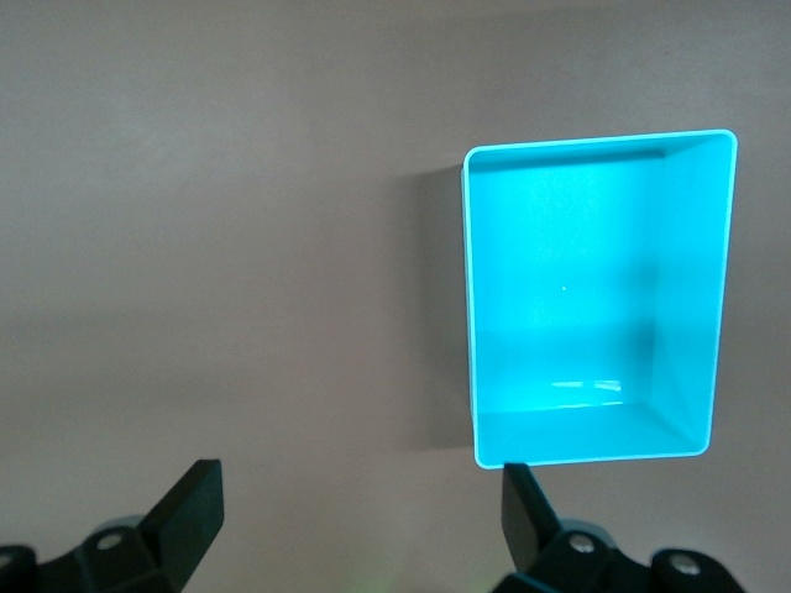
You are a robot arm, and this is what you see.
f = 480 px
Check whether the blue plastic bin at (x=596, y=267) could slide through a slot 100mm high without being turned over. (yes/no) Yes
